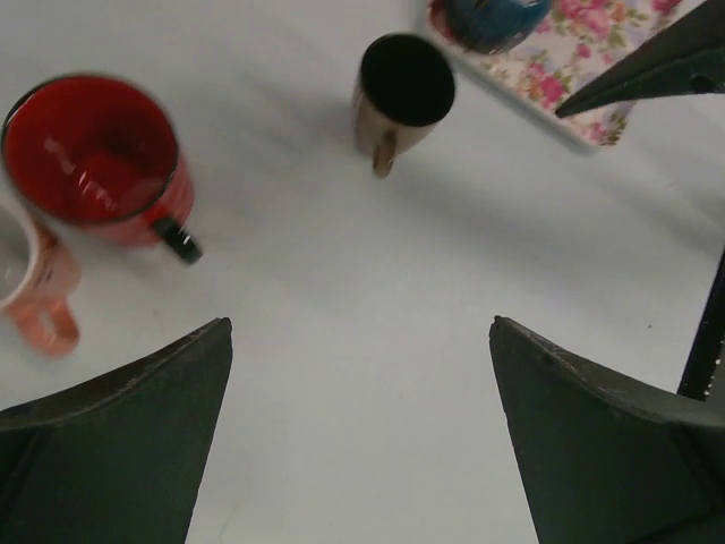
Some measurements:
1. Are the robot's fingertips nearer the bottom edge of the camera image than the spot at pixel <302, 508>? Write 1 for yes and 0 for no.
0
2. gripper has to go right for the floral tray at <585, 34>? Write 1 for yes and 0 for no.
1
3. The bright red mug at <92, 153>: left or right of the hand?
left
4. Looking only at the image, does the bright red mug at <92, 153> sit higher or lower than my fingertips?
higher
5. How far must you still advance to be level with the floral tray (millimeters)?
371 mm
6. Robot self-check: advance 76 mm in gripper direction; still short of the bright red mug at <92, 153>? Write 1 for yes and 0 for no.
1
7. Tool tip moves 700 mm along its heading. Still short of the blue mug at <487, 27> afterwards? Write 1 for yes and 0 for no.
0
